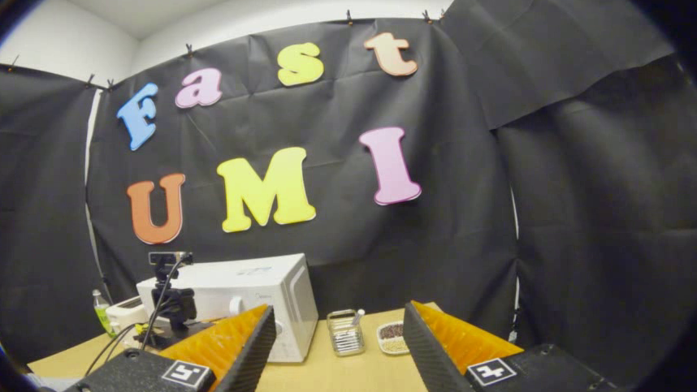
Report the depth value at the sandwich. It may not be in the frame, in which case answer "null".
null
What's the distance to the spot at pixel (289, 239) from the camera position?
33.9 inches
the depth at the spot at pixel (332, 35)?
38.2 inches
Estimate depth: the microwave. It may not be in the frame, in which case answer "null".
18.3 inches
